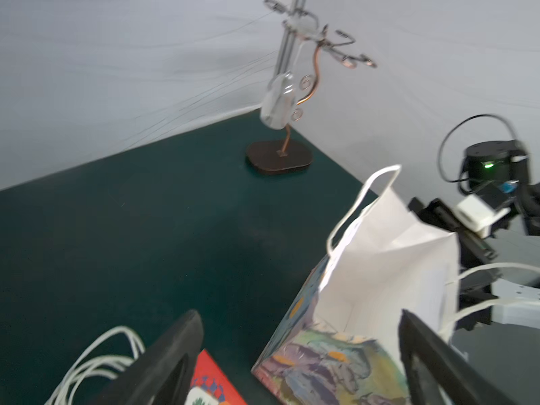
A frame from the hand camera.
Q: As the gripper's camera sees it, which way, up or down, to aim at the paper bag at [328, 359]? Answer in JSON.
A: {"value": "down"}
Q: left or right of the gripper, the paper bag? Answer in JSON.
A: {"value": "right"}
